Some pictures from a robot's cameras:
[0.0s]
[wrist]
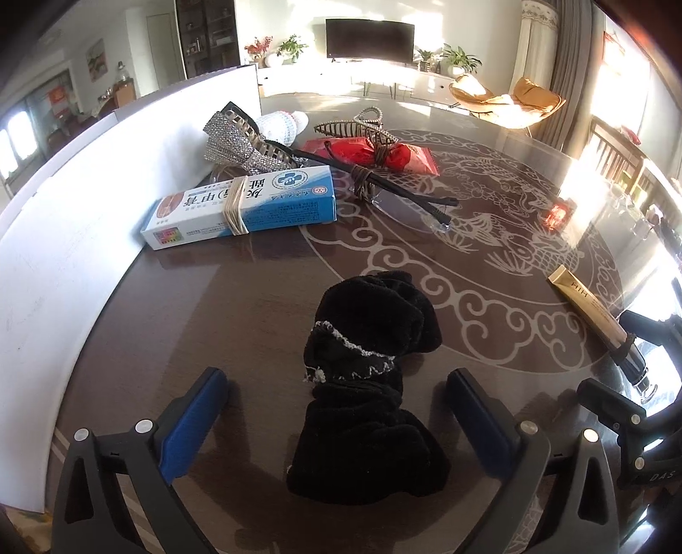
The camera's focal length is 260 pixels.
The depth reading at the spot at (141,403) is 10.4 cm.
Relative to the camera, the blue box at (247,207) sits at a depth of 14.8 cm.
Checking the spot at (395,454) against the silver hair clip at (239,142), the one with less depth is the spot at (395,454).
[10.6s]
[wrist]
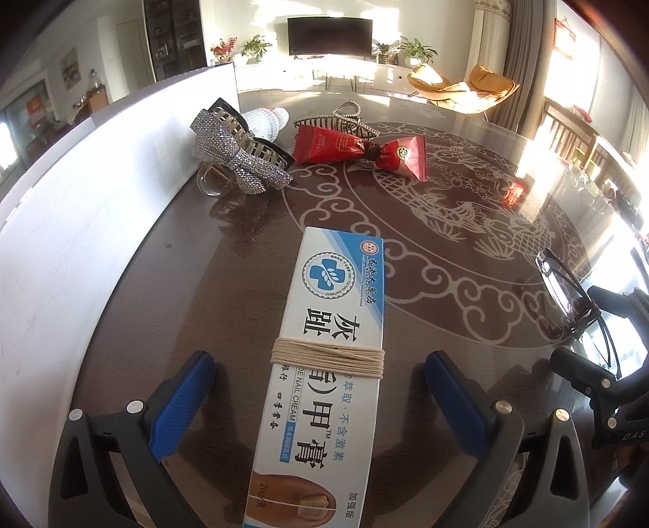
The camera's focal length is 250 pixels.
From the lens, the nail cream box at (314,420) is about 7.7 cm away.
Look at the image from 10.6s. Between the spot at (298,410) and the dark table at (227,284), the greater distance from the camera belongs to the dark table at (227,284).
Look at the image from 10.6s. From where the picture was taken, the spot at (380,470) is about 8.4 cm away.
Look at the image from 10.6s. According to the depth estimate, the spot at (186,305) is 13.3 cm from the camera.
